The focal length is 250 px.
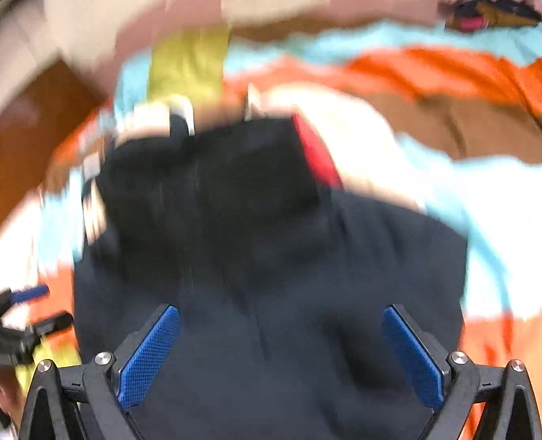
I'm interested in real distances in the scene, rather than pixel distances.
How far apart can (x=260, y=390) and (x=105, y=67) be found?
141.2 centimetres

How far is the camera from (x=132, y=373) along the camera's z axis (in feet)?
0.20

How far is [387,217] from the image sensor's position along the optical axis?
18.2 centimetres

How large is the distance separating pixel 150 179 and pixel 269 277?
0.16 metres

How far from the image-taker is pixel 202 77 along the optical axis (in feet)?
1.66

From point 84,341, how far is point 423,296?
401 mm

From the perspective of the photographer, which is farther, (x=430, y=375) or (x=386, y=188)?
(x=386, y=188)

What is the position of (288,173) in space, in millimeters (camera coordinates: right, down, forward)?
(16, -43, 221)

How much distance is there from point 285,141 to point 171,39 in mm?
761

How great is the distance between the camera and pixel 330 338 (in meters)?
0.16

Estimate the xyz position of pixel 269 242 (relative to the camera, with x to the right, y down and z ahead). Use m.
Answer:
(-0.002, 0.021, 0.230)

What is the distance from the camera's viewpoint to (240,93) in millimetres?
406

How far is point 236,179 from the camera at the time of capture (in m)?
0.23

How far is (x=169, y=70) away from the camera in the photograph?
22.11 inches

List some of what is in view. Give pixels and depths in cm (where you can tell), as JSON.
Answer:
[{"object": "brown wooden headboard", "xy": [18, 134]}, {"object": "bedspread", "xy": [463, 75]}, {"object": "jacket", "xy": [285, 318], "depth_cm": 18.6}]

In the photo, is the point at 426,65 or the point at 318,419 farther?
the point at 426,65

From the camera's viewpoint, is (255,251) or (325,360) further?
(255,251)

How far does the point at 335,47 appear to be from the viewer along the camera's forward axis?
422 mm
